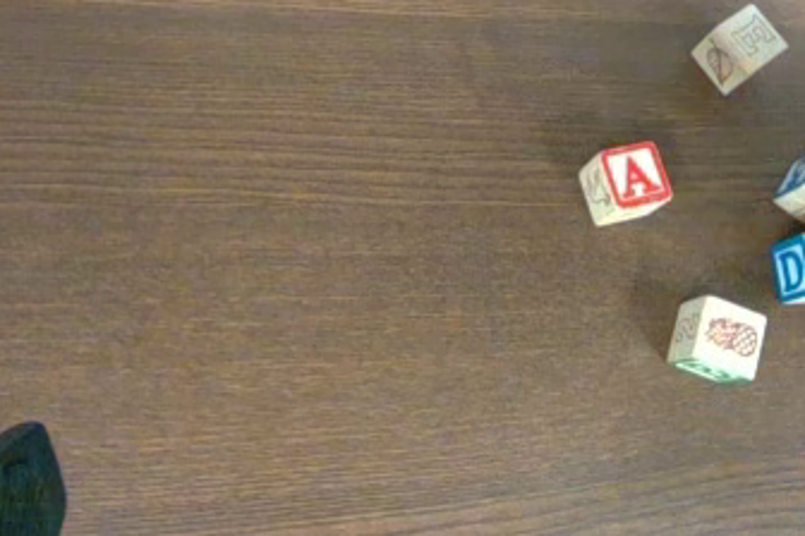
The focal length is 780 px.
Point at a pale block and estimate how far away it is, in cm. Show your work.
Pixel: (719, 329)
Endpoints: (677, 328), (760, 351)
Apparent size = sqrt((760 - 677)^2 + (351 - 328)^2) = 86 px
True size ≈ 3.8 cm
Depth = focal length * true size / apparent size = 780 * 3.8 / 86 = 34.5 cm
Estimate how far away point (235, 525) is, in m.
0.324
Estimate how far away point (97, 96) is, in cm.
37.2
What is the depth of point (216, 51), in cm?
38.9
